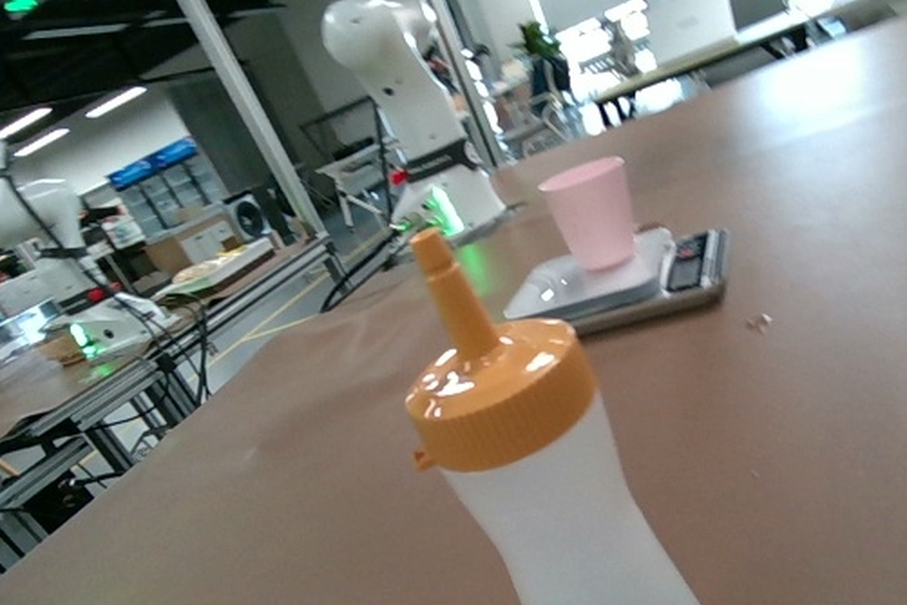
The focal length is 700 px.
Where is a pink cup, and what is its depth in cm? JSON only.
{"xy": [587, 196], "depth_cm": 59.5}
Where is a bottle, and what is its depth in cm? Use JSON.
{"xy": [506, 410], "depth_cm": 17.9}
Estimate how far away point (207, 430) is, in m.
0.80
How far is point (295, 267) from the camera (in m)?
1.98
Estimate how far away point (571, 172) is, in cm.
65.2
